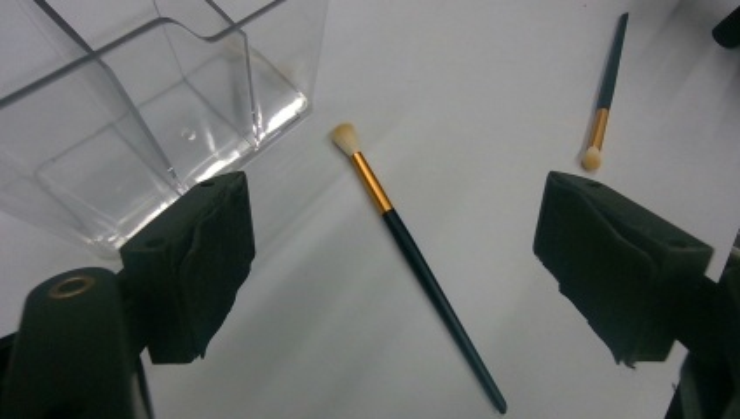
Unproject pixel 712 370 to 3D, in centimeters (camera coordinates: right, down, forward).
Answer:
(5.5, 2.6, 6.1)

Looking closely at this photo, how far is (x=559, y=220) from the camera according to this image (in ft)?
0.303

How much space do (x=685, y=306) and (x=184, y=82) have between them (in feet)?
0.449

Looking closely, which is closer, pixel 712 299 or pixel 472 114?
pixel 712 299

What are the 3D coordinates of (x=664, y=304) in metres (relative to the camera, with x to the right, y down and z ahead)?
(0.054, 0.017, 0.069)

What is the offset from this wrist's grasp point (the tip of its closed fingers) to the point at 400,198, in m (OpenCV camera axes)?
(0.012, -0.002, 0.097)

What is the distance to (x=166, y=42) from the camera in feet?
0.328

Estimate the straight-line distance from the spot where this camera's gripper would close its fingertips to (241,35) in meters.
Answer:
0.070

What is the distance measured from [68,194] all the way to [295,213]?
3.67 inches

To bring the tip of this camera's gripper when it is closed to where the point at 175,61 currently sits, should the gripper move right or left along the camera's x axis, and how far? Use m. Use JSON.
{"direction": "left", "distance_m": 0.060}

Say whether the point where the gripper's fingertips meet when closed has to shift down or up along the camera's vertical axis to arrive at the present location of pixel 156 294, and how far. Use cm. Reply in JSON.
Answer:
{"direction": "down", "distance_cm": 2.0}

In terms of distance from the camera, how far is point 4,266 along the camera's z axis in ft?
0.513

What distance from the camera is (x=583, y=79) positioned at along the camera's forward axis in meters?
0.266

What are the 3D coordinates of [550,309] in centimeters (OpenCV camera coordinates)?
(9.6, 5.3, 20.1)

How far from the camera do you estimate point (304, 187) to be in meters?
0.196

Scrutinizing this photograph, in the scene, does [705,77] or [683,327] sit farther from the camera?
[705,77]

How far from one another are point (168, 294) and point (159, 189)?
0.098 meters

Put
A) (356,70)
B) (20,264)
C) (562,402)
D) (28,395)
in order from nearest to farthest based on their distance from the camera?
(28,395) → (20,264) → (562,402) → (356,70)

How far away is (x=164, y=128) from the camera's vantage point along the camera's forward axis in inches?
4.95

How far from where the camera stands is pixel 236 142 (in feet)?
0.564

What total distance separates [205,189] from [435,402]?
0.143m

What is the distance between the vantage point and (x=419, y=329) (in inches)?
7.23

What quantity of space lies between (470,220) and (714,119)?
226 millimetres

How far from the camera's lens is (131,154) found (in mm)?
123

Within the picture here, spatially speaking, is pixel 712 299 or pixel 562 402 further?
pixel 562 402

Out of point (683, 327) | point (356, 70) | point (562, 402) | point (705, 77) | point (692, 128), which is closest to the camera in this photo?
point (683, 327)

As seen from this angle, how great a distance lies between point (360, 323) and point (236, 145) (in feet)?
0.331
